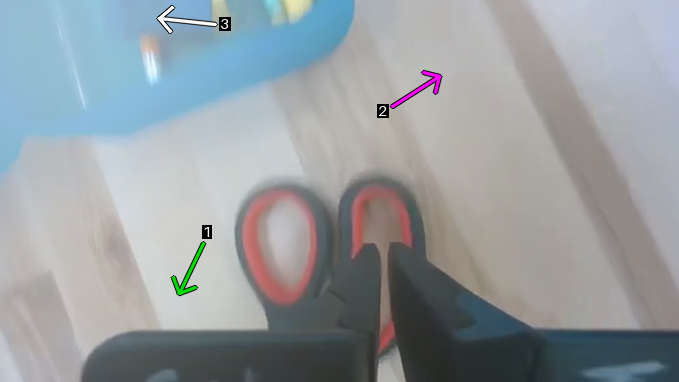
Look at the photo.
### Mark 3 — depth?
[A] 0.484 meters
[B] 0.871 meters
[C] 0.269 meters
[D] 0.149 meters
[D] 0.149 meters

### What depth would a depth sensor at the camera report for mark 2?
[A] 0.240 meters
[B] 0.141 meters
[B] 0.141 meters

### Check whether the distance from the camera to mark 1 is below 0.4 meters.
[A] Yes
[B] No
[A] Yes

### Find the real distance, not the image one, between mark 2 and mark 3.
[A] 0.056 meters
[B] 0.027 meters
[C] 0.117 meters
[C] 0.117 meters

